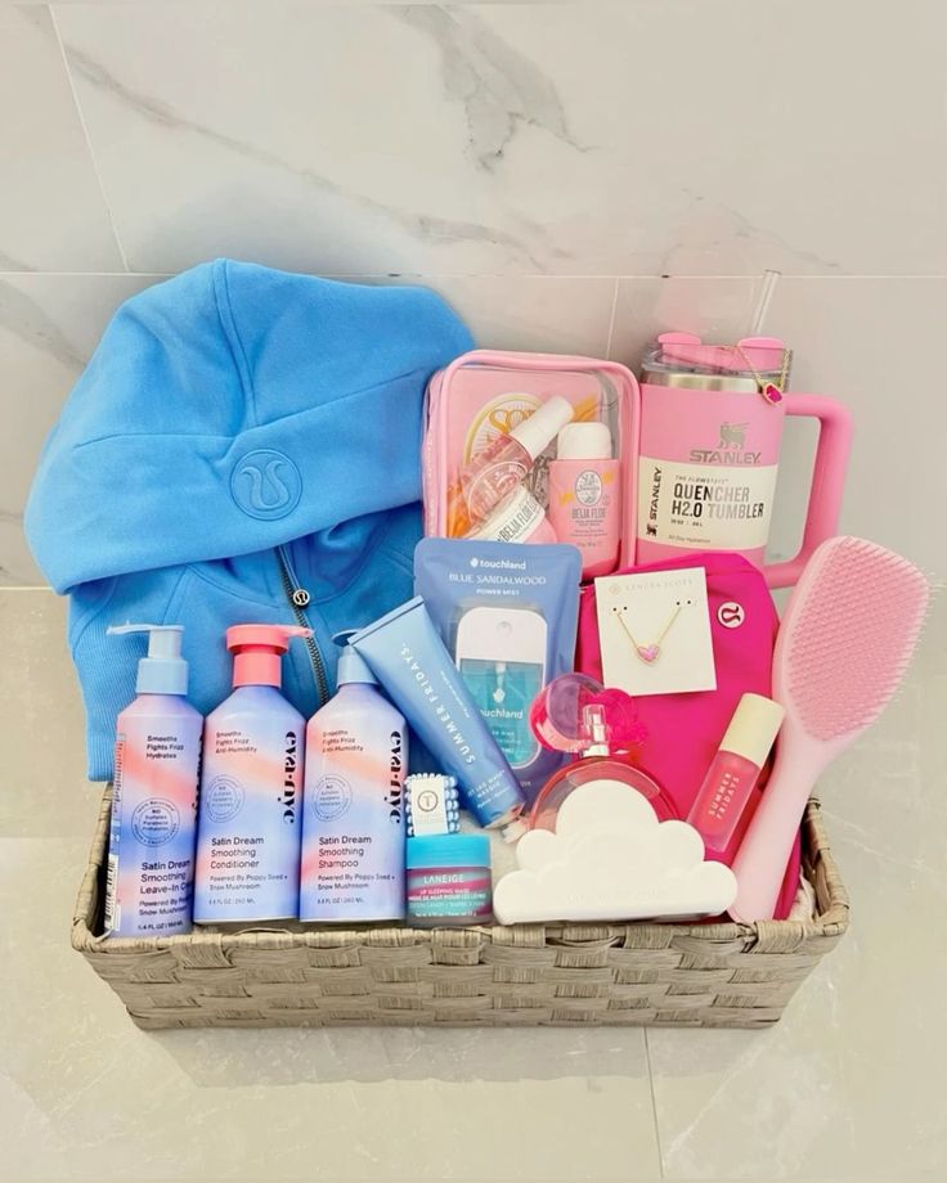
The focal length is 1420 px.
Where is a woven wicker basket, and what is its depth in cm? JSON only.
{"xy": [465, 965], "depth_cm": 74.0}
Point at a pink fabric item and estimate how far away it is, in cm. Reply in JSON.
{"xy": [707, 709], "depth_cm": 81.2}
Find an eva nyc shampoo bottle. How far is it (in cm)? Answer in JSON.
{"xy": [155, 795], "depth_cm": 73.2}
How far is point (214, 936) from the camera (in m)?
0.718
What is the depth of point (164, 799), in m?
0.734
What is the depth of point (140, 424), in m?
0.790
